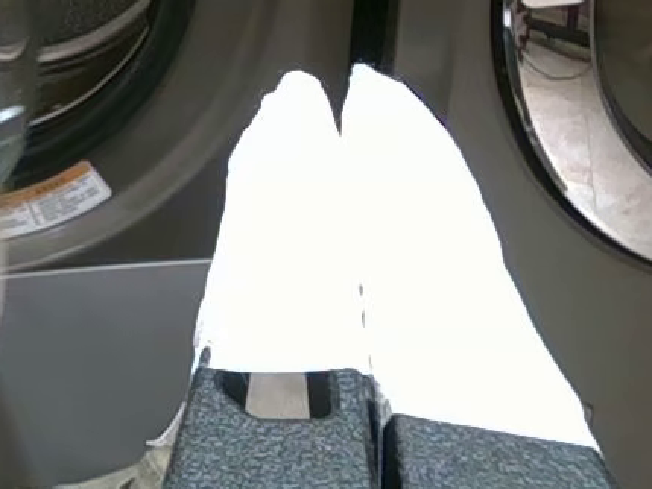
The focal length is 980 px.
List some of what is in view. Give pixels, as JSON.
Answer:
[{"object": "laundry", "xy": [93, 488]}]

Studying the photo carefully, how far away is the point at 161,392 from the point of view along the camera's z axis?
0.896m

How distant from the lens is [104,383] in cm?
87.9

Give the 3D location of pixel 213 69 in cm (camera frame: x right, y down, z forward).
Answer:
(-9.0, -13.9, 76.3)

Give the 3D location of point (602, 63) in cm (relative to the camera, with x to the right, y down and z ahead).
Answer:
(21.3, -14.2, 77.0)

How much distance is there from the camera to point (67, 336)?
84.5cm

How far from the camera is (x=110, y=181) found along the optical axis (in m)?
0.793

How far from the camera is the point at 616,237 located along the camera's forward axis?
85.1 centimetres

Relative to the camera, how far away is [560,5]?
73.9 centimetres

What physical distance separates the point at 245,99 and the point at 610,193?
1.019 feet

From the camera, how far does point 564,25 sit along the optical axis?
747 millimetres

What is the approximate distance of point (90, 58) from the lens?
29.58 inches
